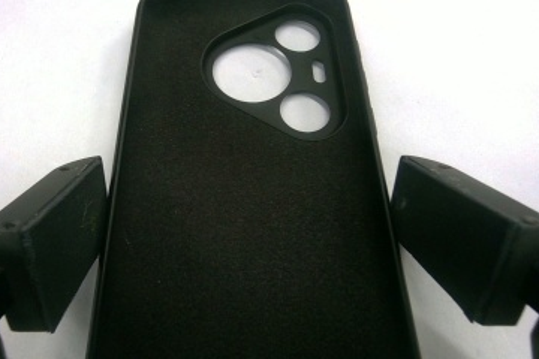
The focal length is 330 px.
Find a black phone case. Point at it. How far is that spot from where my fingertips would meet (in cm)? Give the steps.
Where the fingertips would meet: pixel (251, 198), depth ≈ 11.2 cm
Black phone case: pixel (250, 272), depth ≈ 8.4 cm
Forward = object depth - fingertip depth = 8.4 - 11.2 = -2.8 cm
Right of the fingertips ≈ -0.2 cm
Down from the fingertips ≈ 1.8 cm
Distance = sqrt(forward^2 + right^2 + down^2) = sqrt((-2.8)^2 + (-0.2)^2 + 1.8^2) = 3.3 cm
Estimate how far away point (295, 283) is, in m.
0.08
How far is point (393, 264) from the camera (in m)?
0.08
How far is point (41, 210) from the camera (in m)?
0.06
